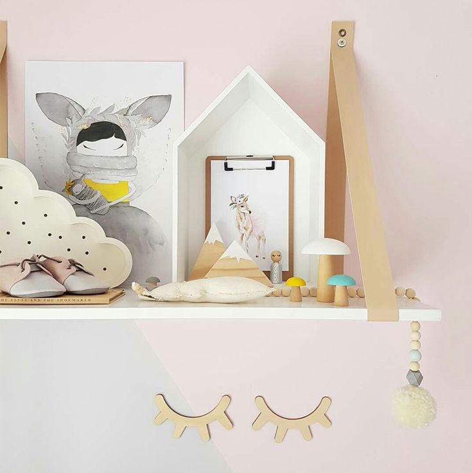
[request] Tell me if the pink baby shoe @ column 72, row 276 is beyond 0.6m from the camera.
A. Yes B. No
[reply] A
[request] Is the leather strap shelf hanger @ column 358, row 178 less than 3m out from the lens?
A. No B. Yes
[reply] B
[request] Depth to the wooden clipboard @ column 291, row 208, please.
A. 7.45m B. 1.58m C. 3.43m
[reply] B
